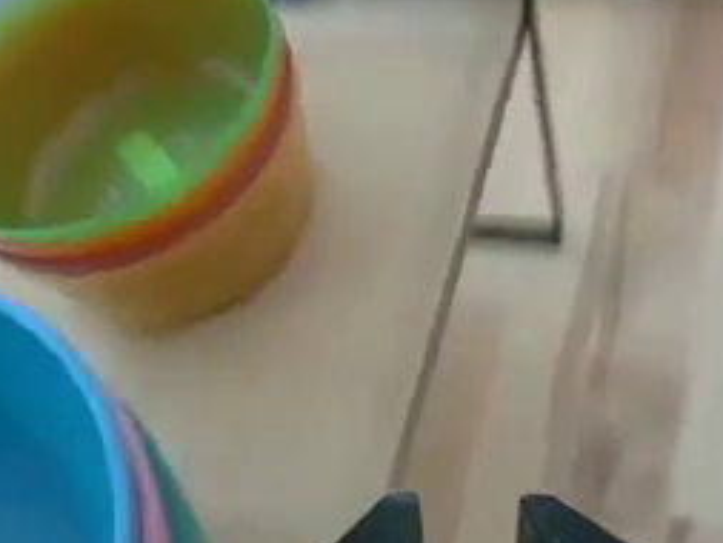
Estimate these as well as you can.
Could you tell me how far apart point <95, 290> and point <550, 472> really are?
[A] 221 mm
[B] 384 mm
Answer:
A
Let me check the distance from point <541, 87> to point <44, 158>.
[A] 165 mm
[B] 287 mm
[C] 95 mm
[D] 498 mm
Answer:
B
What distance separates point <541, 87> from the camera?
[A] 519 mm
[B] 1040 mm
Answer:
A
Camera-to-point <44, 158> range?
[A] 174 mm
[B] 334 mm
Answer:
B
